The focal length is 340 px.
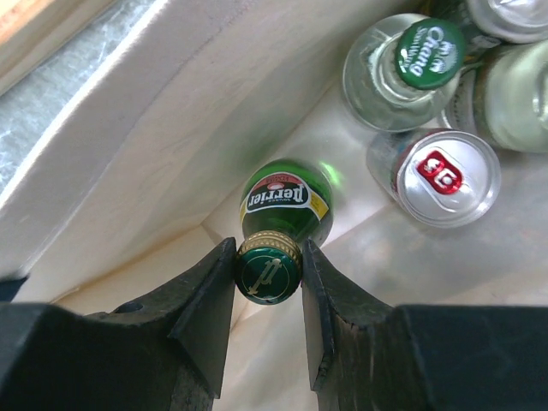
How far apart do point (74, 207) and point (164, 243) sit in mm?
174

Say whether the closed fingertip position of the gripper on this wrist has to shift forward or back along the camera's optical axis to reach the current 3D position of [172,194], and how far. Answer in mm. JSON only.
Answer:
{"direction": "forward", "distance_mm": 44}

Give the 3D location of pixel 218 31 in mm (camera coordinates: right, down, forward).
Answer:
(-17, -47, 91)

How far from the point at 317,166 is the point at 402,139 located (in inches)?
4.78

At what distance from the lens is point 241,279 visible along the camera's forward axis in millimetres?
96

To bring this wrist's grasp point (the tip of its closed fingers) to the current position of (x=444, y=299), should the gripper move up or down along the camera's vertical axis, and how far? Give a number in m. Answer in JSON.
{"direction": "down", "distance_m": 0.032}

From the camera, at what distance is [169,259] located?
0.277 m

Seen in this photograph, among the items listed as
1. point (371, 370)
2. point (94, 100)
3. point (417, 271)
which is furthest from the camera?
point (417, 271)

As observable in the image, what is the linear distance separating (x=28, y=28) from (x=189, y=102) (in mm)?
268

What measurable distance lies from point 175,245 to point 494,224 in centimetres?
24.0

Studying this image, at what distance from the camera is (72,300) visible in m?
0.192

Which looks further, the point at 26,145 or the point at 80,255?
the point at 26,145

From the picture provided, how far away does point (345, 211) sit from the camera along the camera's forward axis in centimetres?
32.2

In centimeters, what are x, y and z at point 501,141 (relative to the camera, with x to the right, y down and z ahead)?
(13.6, -3.8, 20.6)

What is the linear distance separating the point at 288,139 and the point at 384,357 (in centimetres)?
28.9

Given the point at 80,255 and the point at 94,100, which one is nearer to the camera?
the point at 94,100

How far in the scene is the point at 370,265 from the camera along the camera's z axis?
0.266 meters

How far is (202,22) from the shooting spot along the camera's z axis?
0.083 m

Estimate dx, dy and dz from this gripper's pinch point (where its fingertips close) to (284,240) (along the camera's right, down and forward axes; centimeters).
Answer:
(0.7, -0.4, -1.5)

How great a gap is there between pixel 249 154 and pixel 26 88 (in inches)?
10.21

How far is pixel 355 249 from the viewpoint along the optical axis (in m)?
0.298

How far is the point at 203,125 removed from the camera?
14.5cm

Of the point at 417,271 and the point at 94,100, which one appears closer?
the point at 94,100

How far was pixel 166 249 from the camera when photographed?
0.925 feet

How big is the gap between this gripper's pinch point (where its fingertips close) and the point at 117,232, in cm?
7.9

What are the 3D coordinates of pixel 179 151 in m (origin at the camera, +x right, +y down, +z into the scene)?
(-0.044, -0.023, 0.147)

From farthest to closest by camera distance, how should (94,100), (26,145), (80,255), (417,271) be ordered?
(26,145), (417,271), (80,255), (94,100)
